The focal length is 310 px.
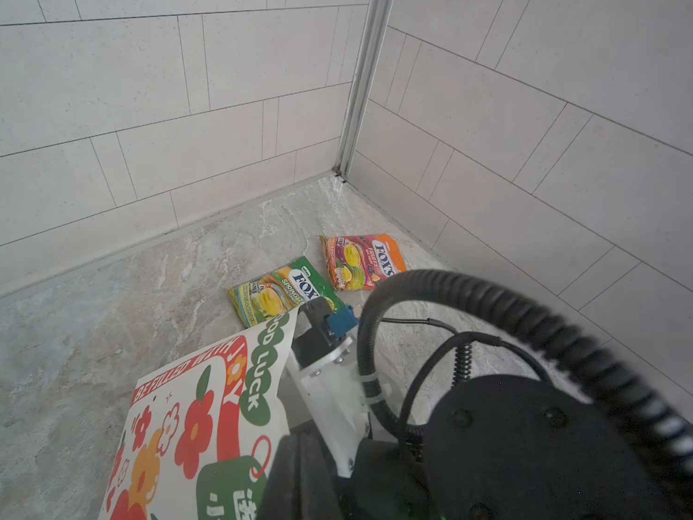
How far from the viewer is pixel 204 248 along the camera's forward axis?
1.884 ft

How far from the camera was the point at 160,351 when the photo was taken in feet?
1.408

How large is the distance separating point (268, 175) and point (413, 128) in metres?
0.334

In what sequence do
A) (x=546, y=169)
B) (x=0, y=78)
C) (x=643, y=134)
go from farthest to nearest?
1. (x=546, y=169)
2. (x=643, y=134)
3. (x=0, y=78)

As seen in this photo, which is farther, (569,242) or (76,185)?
(569,242)

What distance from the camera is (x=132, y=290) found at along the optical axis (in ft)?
1.568

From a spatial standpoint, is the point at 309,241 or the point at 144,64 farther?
the point at 309,241

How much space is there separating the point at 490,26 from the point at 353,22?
24.7 centimetres

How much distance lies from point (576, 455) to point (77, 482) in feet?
1.548

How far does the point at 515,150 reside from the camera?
1.975ft

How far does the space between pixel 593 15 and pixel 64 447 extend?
0.858 metres

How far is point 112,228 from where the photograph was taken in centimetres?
51.2

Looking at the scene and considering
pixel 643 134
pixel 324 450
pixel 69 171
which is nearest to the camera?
pixel 324 450

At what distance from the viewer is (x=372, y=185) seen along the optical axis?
2.781 feet

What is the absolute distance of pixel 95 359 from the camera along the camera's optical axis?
396 millimetres

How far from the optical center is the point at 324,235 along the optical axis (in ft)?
2.217

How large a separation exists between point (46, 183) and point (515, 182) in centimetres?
77.2

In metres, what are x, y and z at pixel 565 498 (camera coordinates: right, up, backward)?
(0.064, -0.066, -0.101)

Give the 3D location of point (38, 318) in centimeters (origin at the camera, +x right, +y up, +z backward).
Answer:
(-47.7, -8.4, -40.9)

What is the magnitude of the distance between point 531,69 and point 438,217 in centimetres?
28.6

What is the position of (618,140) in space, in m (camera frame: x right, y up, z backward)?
(0.373, 0.156, -0.515)

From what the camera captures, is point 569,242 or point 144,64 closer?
point 144,64

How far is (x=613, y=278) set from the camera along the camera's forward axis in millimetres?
576
